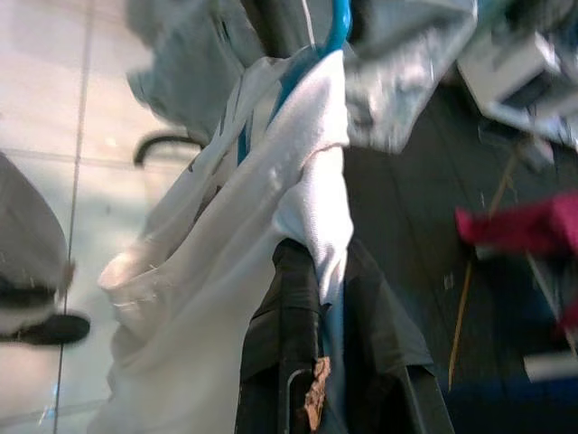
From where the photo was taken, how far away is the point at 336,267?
3.11 inches

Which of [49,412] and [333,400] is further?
[49,412]

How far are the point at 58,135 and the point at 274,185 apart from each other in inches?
36.95

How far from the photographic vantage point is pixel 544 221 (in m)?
1.02

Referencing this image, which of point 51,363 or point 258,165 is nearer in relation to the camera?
point 258,165

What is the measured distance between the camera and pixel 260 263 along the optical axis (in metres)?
0.10

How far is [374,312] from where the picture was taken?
7.0 cm

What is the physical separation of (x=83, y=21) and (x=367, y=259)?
122.6 cm

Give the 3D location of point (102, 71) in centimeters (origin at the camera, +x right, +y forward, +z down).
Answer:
(-49.7, 96.6, -37.5)

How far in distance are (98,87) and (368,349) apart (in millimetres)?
1074

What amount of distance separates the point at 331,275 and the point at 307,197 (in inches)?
0.82

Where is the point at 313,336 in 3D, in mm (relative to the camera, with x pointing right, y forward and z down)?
(4, 64, 22)

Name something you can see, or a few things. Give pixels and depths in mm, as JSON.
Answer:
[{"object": "white cloth", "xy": [317, 208], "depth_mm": 86}]

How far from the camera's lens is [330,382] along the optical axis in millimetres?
68

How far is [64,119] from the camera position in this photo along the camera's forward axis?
0.87 meters

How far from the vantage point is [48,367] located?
2.097ft

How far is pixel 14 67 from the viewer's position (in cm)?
86.3

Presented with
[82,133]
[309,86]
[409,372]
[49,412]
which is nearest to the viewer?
[409,372]
